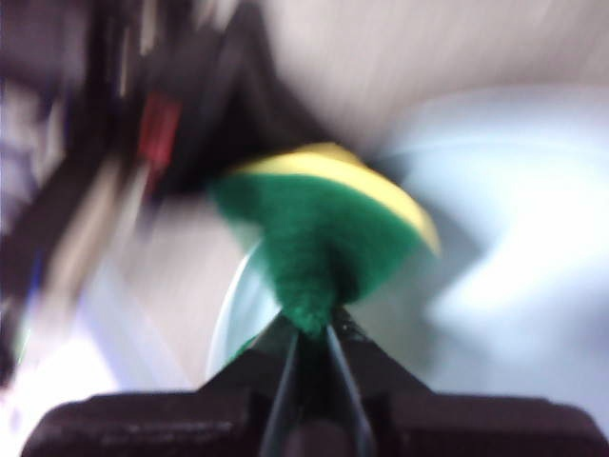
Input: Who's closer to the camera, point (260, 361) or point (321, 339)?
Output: point (260, 361)
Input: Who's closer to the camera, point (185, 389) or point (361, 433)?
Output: point (361, 433)
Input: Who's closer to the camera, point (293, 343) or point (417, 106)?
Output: point (293, 343)
